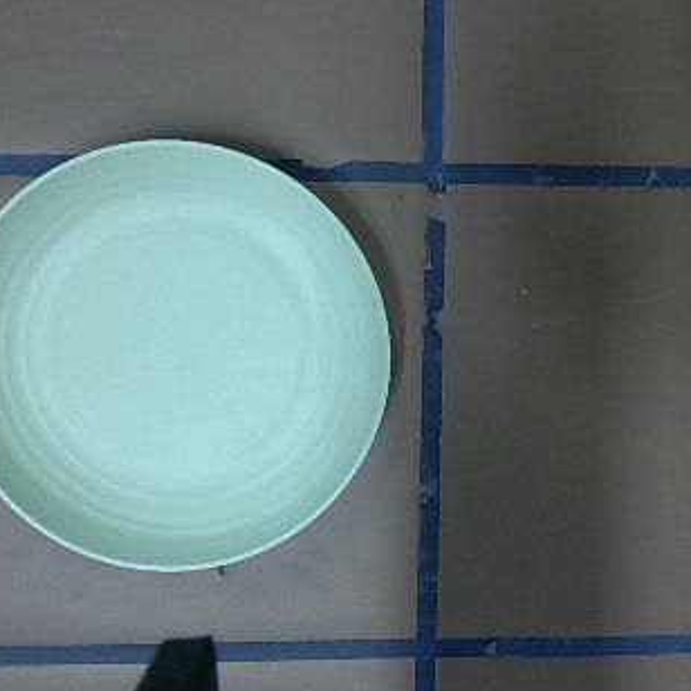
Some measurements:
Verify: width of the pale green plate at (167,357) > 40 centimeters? no
